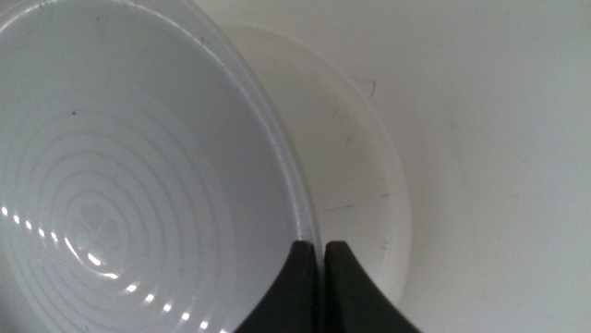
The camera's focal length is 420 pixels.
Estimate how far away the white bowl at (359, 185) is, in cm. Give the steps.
Actual size ≈ 12.8 cm
Opposite edges: (284, 37), (403, 289)
Size in pixels = √((403 - 284)² + (289 - 37)²) = 279 px
Depth = focal length × actual size / size in pixels = 420 × 12.8 / 279 = 19.3 cm
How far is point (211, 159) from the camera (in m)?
0.133
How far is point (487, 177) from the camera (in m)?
0.175
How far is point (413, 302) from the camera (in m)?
0.187
